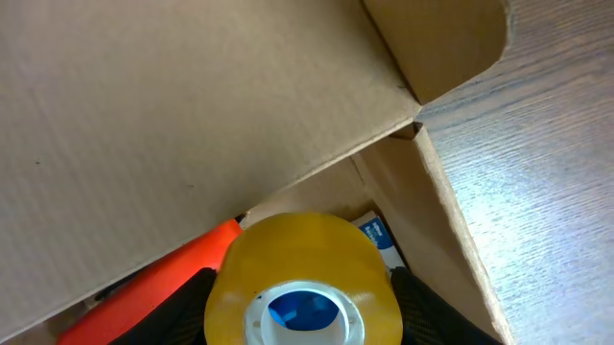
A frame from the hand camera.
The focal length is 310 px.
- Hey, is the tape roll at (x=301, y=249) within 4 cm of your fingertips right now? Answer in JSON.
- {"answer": true}
